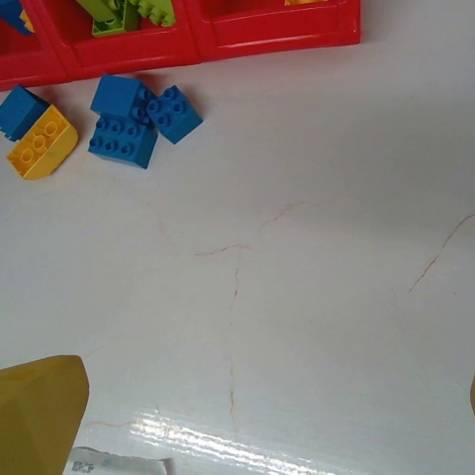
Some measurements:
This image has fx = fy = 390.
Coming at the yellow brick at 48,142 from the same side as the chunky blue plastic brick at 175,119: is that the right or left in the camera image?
right
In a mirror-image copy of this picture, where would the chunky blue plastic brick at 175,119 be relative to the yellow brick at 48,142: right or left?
left
